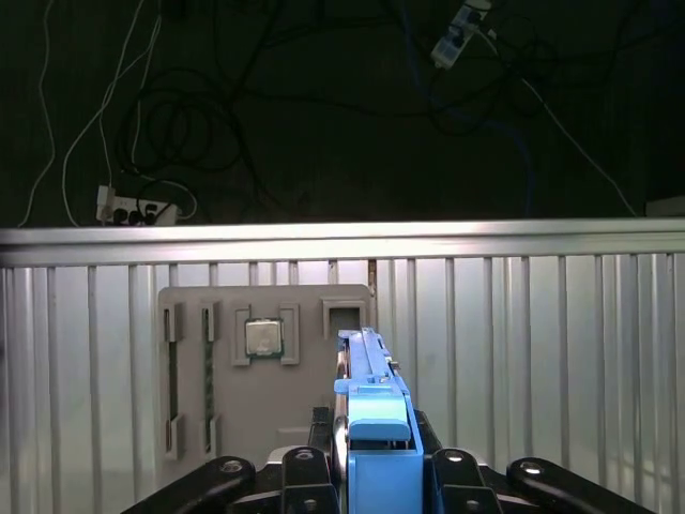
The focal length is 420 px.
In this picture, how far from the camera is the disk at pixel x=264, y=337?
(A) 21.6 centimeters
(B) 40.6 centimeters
(B) 40.6 centimeters
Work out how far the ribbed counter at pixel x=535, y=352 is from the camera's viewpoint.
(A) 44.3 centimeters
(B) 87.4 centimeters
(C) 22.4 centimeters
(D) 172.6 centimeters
(A) 44.3 centimeters
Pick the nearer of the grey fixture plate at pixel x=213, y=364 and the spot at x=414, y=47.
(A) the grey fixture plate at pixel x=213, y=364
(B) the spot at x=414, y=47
(A) the grey fixture plate at pixel x=213, y=364
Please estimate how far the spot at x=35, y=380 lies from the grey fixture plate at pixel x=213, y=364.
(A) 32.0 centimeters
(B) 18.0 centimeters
(B) 18.0 centimeters
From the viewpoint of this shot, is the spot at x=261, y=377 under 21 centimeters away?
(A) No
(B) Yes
(A) No
